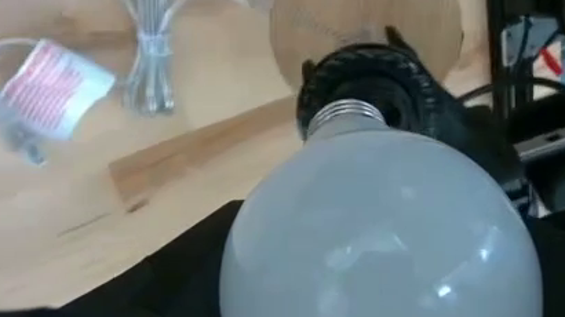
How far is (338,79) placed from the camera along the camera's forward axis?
0.187 meters

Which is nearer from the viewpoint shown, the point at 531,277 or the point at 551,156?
the point at 531,277

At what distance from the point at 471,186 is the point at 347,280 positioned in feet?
0.086

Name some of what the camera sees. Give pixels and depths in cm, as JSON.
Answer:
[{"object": "lightbulb", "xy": [379, 259], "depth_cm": 7.0}, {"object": "black socket", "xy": [368, 91], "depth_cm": 17.9}]

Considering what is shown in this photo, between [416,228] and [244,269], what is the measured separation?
0.030m

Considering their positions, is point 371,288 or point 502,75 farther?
point 502,75

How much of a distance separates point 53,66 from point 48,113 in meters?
0.034

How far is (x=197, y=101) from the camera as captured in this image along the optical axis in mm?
399

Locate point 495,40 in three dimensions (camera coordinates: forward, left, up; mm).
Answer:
(593, -295, 164)

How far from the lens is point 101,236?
383 mm

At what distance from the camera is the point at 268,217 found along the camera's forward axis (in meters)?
0.078

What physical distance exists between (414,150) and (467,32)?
1.865ft

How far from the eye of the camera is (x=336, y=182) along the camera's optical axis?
0.248 ft

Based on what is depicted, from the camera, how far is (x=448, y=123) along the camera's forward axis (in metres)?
0.202

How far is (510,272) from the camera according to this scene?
7.0 cm

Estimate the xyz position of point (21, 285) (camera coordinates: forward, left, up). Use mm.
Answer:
(361, 192, -94)

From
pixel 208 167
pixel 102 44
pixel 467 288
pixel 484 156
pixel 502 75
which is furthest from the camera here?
pixel 502 75

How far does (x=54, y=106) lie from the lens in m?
0.344
